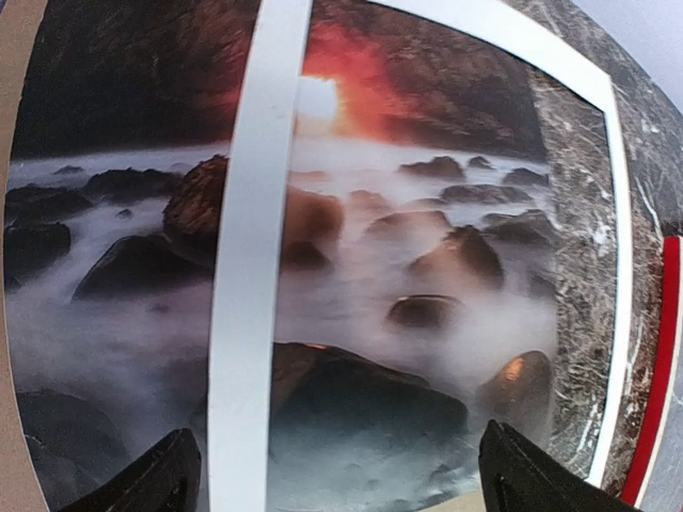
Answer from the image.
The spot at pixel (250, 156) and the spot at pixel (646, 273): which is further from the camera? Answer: The spot at pixel (646, 273).
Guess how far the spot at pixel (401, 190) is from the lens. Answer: 16.9 centimeters.
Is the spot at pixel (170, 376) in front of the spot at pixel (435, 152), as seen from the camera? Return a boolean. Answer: True
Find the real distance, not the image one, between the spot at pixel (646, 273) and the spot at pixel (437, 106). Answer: 24.6 centimeters.
